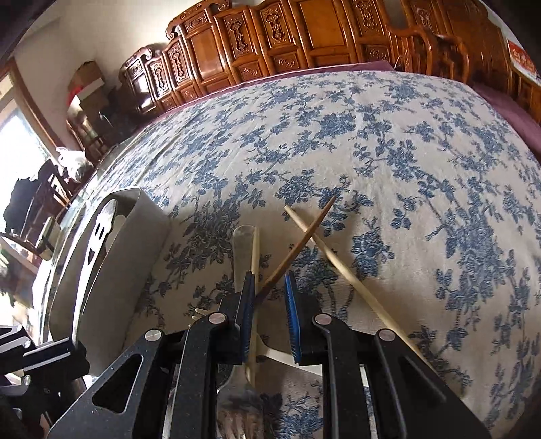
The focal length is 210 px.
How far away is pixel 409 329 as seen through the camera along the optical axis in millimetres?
91

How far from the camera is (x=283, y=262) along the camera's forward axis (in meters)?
0.140

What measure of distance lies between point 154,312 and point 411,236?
0.712 feet

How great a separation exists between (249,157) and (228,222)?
97 mm

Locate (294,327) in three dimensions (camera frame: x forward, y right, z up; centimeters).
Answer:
(7.7, 1.0, -4.0)

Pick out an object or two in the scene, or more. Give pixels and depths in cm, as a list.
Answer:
- brown chopstick [300,246]: 14.5 cm

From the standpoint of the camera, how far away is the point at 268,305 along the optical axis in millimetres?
131

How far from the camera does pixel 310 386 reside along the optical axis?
0.304 ft

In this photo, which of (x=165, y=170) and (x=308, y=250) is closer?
(x=308, y=250)

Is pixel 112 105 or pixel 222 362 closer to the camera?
pixel 222 362

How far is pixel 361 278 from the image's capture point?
0.121 meters

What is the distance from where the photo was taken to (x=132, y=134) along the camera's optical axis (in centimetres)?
126.7

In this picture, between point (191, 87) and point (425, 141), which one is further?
point (191, 87)

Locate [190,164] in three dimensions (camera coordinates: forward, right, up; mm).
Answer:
(284, -117, 95)

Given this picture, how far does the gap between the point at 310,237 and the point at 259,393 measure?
0.370 feet

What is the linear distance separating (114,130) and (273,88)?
1634 millimetres

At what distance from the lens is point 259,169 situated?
0.718 ft

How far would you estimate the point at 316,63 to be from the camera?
796 mm
